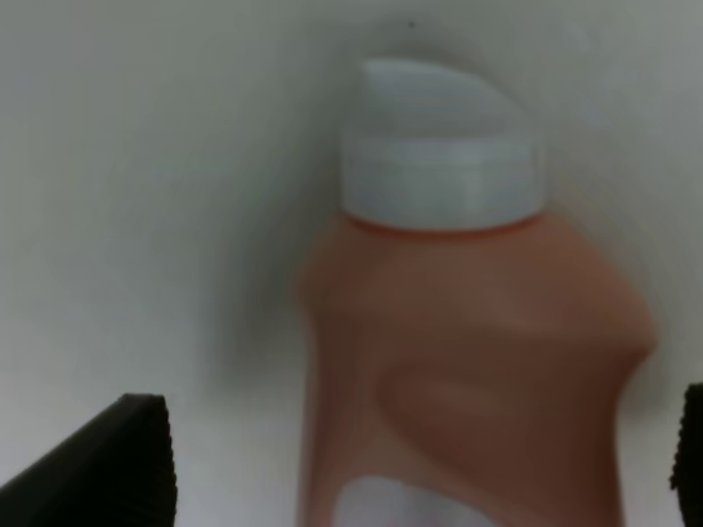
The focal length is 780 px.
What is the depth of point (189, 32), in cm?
13.2
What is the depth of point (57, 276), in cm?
14.4
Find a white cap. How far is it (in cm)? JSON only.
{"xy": [442, 152], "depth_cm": 12.4}
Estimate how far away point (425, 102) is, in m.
0.13
